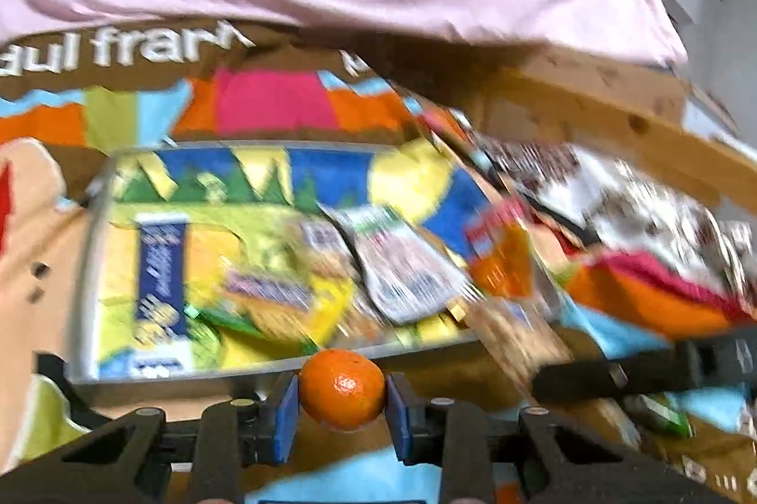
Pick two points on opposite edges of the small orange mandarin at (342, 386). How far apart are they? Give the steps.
Physical size ≈ 2.7 cm
Edges: (342, 349), (342, 430)
Size in pixels = 430 - 349 = 81 px
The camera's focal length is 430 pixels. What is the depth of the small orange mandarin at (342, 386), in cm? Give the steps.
Depth = focal length * physical size / size in pixels = 430 * 2.7 / 81 = 14.3 cm
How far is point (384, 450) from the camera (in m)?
0.223
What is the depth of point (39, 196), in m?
0.300
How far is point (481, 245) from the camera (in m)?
0.346
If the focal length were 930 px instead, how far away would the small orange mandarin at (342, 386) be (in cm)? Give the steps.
Depth = focal length * physical size / size in pixels = 930 * 2.7 / 81 = 31.0 cm
